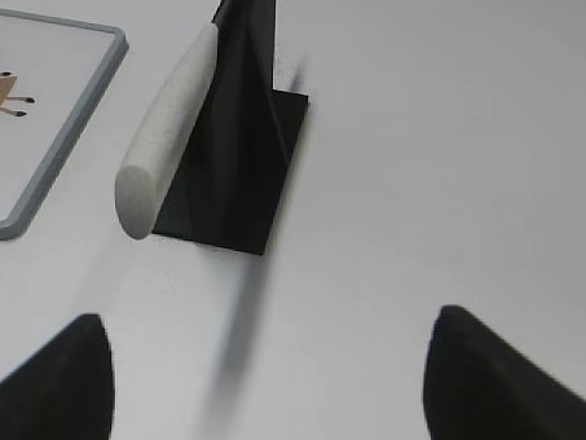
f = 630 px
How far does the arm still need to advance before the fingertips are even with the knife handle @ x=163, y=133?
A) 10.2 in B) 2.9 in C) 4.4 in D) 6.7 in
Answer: D)
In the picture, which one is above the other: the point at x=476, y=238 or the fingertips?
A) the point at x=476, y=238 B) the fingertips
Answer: A)
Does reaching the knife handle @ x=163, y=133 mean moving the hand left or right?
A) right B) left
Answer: B)
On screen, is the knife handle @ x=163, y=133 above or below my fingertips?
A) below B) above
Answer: B)
